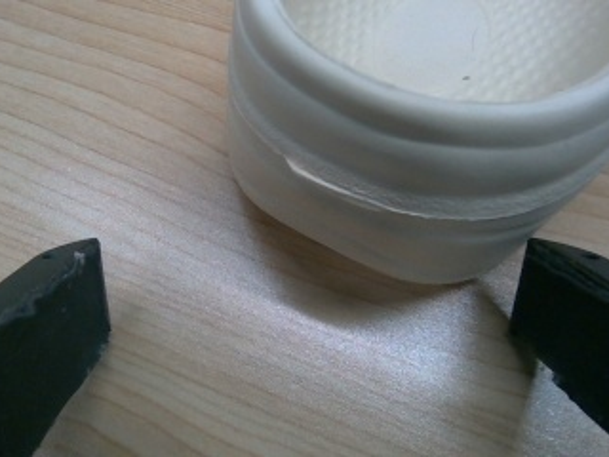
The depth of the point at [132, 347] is 3.7 in.
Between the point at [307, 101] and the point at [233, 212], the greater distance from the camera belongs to the point at [233, 212].
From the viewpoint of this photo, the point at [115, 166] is 4.5 in away.
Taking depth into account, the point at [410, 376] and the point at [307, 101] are 2.6 in apart.
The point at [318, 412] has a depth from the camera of 3.6 in.
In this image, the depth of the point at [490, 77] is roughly 3.7 in.
